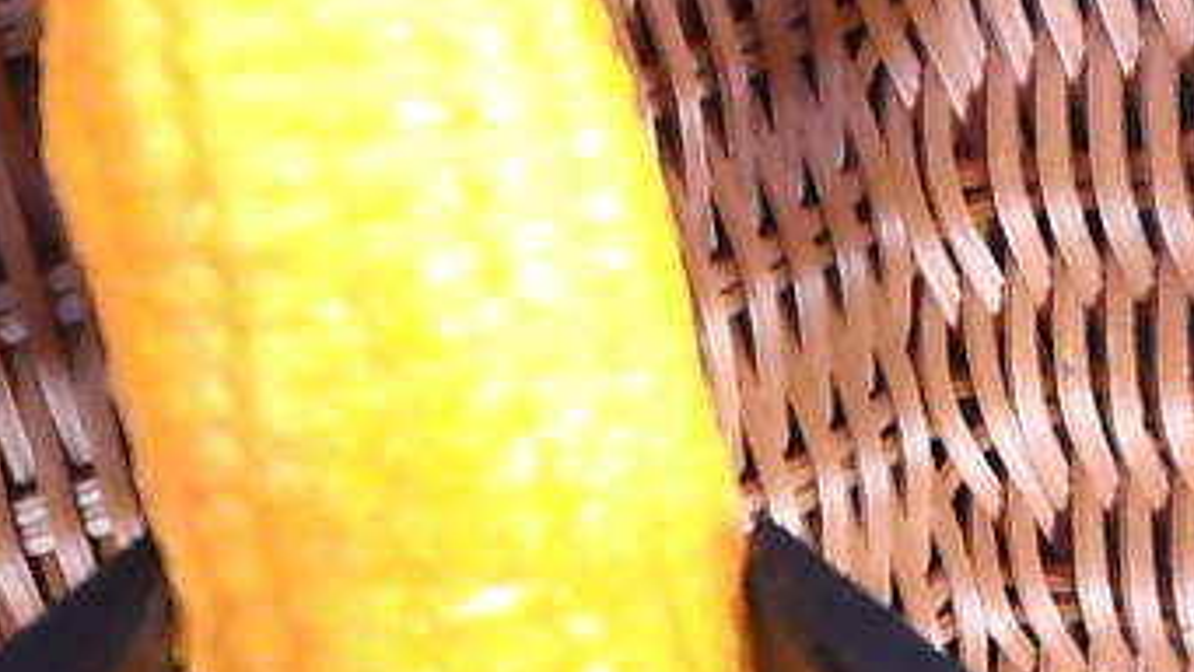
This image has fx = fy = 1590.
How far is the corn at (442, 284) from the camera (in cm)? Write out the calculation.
True size ~ 4.0 cm
Endpoints: (108, 367), (673, 228)
Apparent size = sqrt((673 - 108)**2 + (367 - 228)**2) = 582 px
Distance from the camera = focal length * true size / apparent size = 1590 * 4.0 / 582 = 10.9 cm
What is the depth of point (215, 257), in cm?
10.2
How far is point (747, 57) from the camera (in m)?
0.157
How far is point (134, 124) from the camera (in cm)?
10.3
